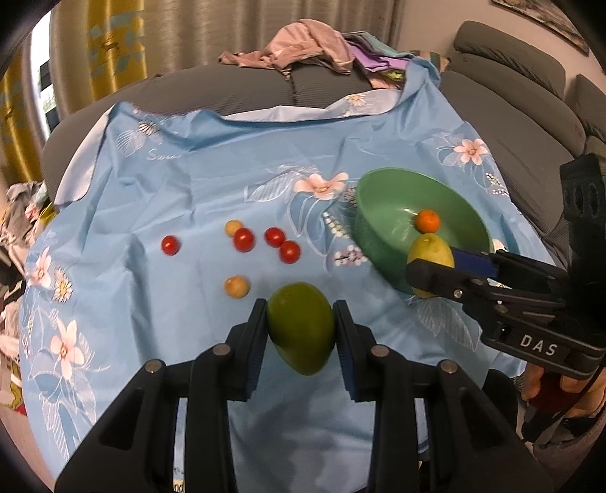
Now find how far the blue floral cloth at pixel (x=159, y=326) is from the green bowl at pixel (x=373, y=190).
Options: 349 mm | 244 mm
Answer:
349 mm
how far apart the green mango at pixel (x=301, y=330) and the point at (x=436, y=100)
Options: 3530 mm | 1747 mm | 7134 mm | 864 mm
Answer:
864 mm
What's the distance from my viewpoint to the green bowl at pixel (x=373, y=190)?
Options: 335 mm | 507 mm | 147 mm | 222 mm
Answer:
335 mm
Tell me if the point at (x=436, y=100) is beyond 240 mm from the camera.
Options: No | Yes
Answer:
Yes
